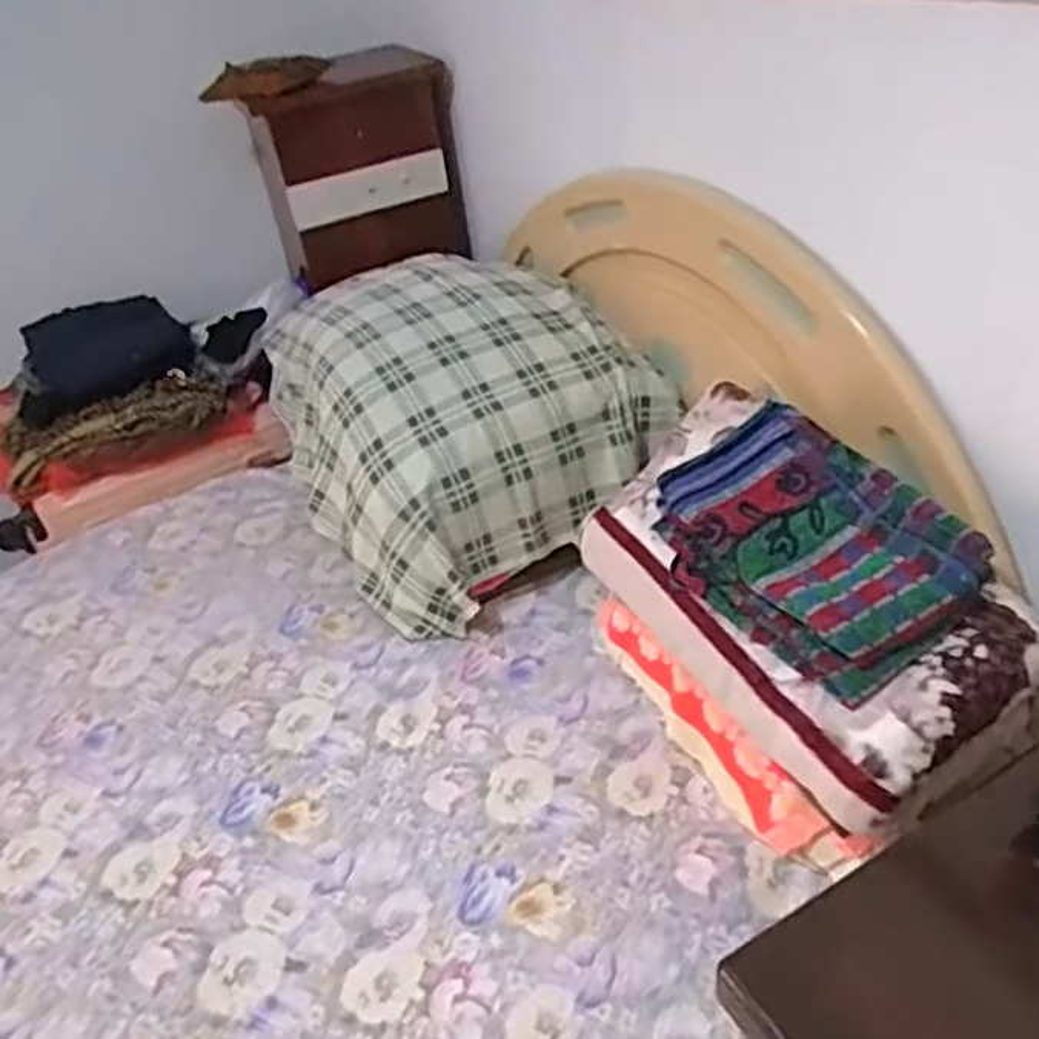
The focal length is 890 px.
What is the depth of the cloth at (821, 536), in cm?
103.4
